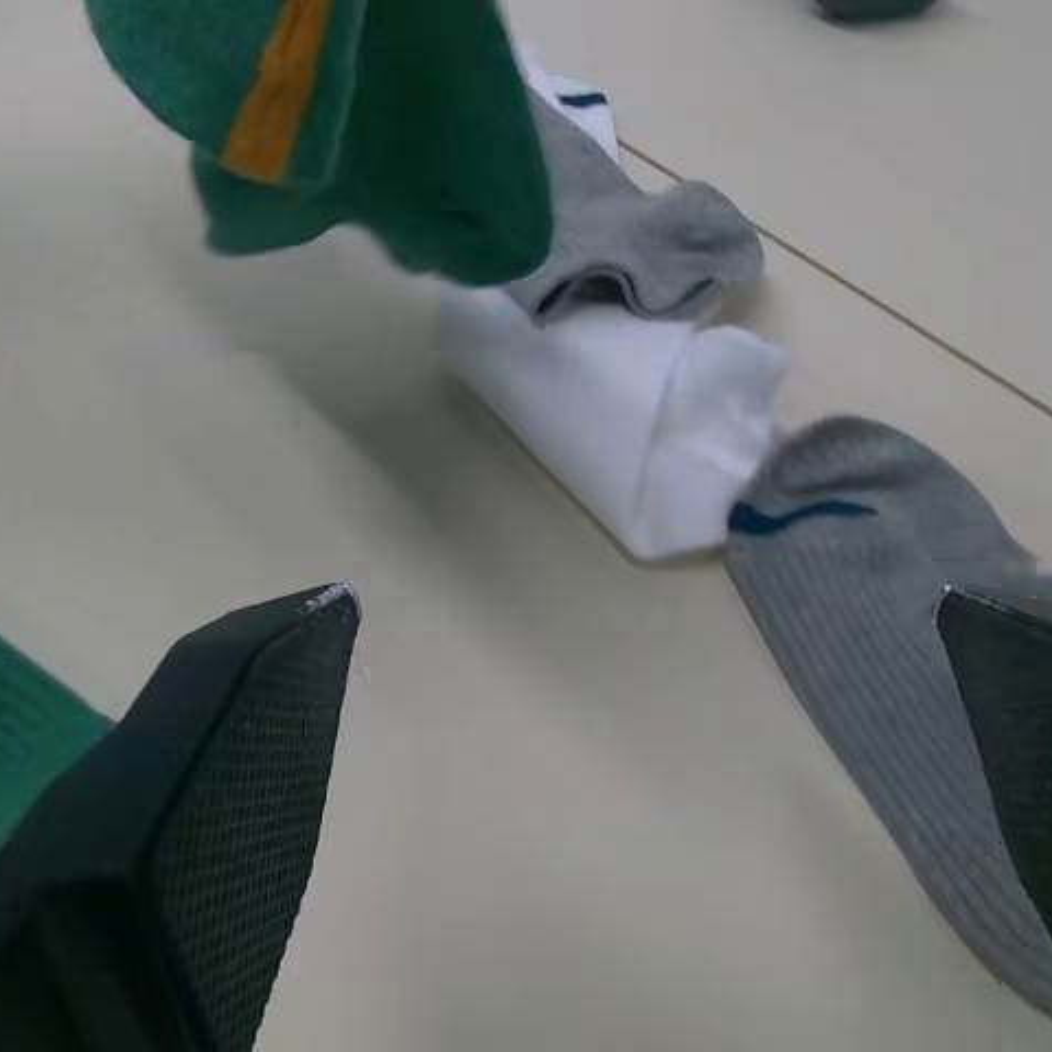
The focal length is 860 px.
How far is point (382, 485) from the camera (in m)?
0.232
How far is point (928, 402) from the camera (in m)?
0.270
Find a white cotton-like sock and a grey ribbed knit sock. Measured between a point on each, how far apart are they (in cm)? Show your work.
White cotton-like sock: at (652, 415), depth: about 23.4 cm
Grey ribbed knit sock: at (855, 524), depth: about 22.2 cm
Difference across the image: about 6.0 cm
Depth difference = 23.4 - 22.2 = 1.2 cm
Total distance = sqrt(difference across the image^2 + depth difference^2) = sqrt(6.0^2 + 1.2^2) = 6.1 cm
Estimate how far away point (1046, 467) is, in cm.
25.6
